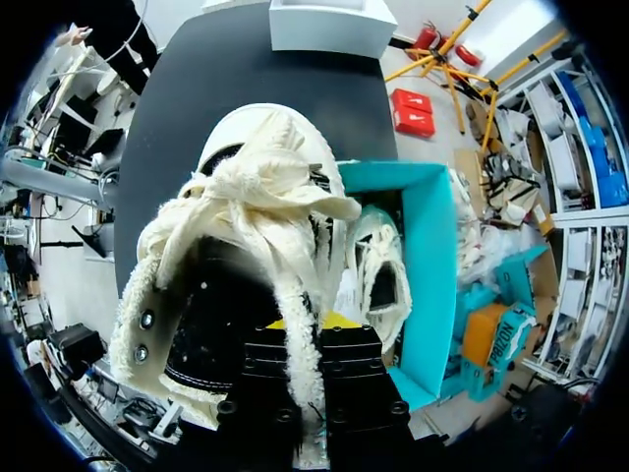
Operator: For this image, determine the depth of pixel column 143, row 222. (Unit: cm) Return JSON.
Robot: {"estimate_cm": 34.5}
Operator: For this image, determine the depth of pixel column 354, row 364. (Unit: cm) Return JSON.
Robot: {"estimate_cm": 6.9}
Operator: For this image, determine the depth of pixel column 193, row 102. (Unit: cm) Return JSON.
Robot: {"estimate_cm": 35.6}
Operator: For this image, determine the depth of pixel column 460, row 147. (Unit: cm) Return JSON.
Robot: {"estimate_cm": 120.9}
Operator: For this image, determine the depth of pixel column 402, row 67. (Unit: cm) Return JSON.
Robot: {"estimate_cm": 117.5}
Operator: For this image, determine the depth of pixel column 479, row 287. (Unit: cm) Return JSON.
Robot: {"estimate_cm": 104.0}
